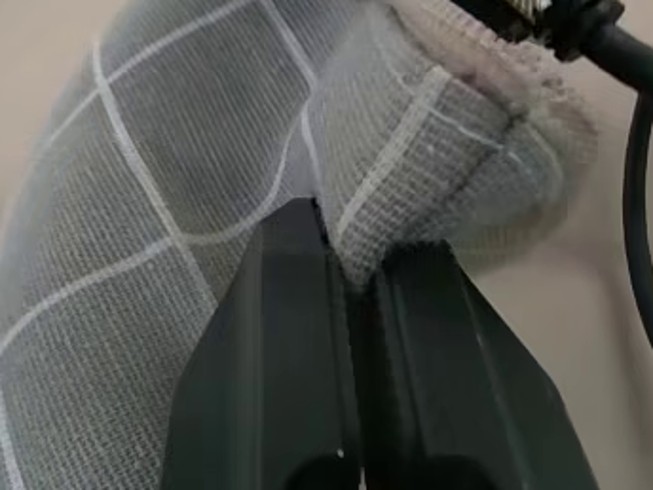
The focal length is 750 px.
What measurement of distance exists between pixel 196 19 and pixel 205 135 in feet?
0.068

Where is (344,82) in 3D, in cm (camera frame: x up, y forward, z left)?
(1.9, 8.4, -0.2)

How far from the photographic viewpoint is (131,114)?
11.7 cm

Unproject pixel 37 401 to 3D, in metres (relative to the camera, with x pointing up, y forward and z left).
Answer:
(-0.019, 0.092, 0.036)

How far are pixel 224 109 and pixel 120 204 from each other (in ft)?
0.074

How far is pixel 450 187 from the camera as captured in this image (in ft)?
0.246

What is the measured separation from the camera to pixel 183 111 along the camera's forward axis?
0.117 m

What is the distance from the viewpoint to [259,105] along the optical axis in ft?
0.382

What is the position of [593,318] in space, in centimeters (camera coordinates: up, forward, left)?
(-1.6, 17.9, -6.1)

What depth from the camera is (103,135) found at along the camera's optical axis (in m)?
0.117

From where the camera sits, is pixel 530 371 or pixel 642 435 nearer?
pixel 530 371

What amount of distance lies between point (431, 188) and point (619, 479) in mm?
100

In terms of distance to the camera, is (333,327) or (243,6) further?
(243,6)

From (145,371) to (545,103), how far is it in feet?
0.182

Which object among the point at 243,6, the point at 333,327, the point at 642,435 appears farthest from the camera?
the point at 642,435

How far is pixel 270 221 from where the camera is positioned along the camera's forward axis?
83 millimetres

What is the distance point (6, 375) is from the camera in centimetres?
9.7

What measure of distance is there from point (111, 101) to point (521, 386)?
8.1 cm

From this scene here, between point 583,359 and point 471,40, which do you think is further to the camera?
point 583,359

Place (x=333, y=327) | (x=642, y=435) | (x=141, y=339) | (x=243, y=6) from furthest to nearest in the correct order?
(x=642, y=435)
(x=243, y=6)
(x=141, y=339)
(x=333, y=327)

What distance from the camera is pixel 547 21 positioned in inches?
3.60

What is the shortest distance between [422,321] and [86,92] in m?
0.080

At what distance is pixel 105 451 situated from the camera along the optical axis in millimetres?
86
